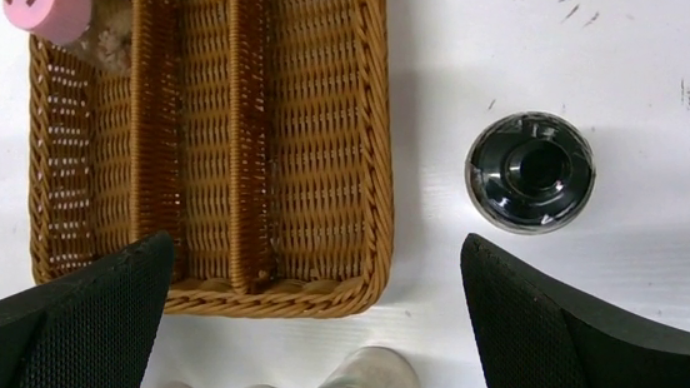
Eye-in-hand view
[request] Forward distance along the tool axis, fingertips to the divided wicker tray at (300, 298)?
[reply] Roughly 0.065 meters
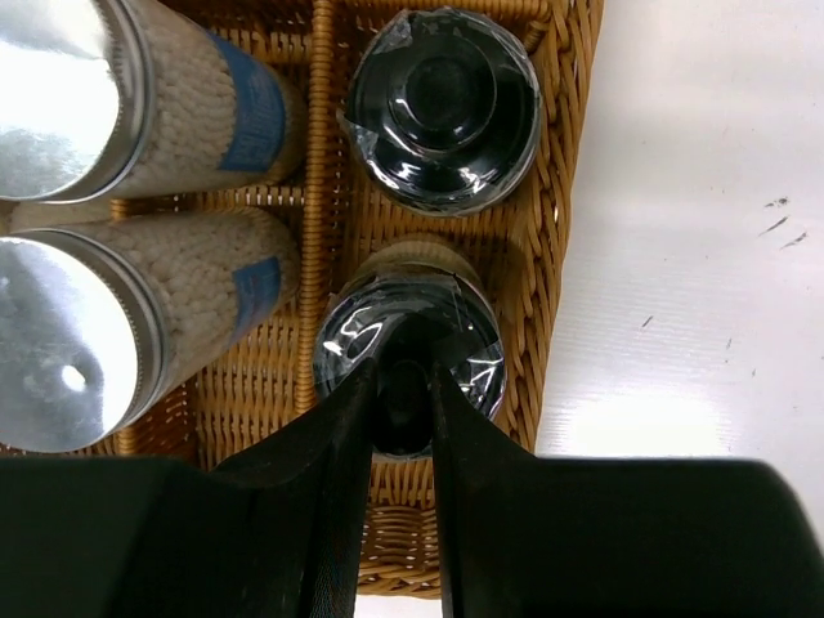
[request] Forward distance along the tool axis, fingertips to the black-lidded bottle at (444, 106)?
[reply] Roughly 0.039 meters
